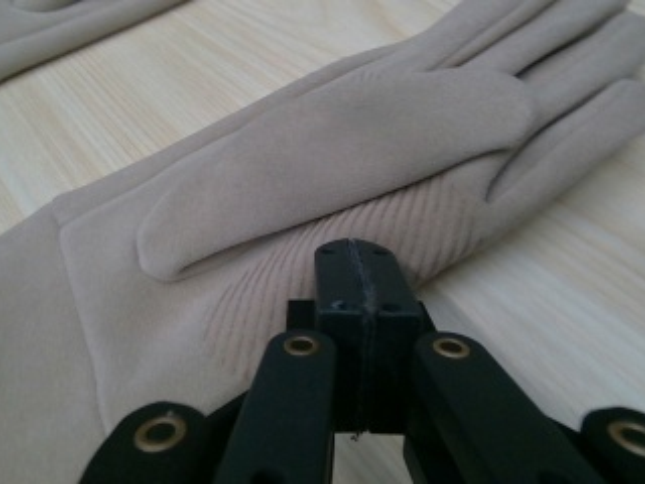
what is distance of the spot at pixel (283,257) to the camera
It's roughly 101 millimetres from the lens.

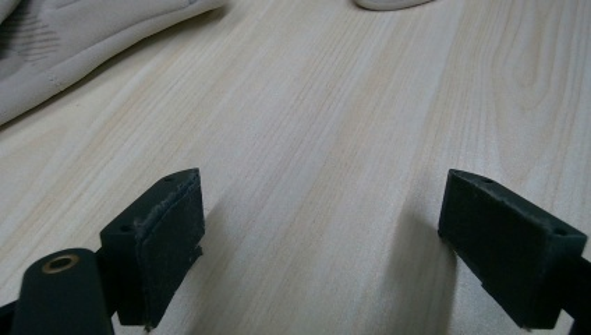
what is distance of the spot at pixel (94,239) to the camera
It's roughly 102 millimetres from the lens.

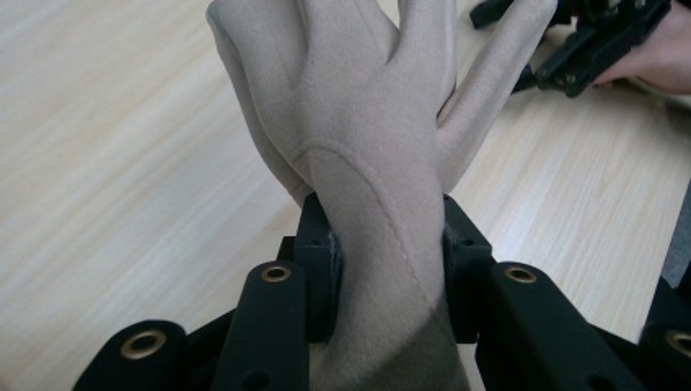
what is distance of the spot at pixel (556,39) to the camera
It's roughly 341 millimetres from the lens.

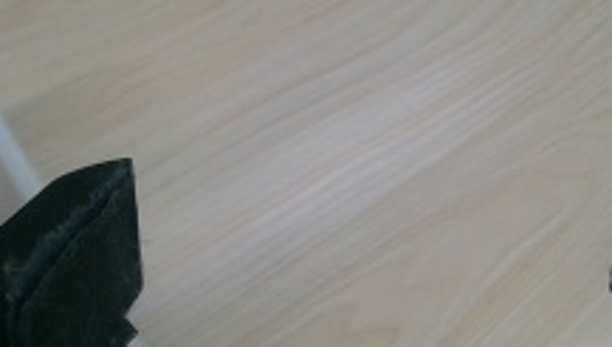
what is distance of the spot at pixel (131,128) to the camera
It's roughly 316 millimetres from the lens.

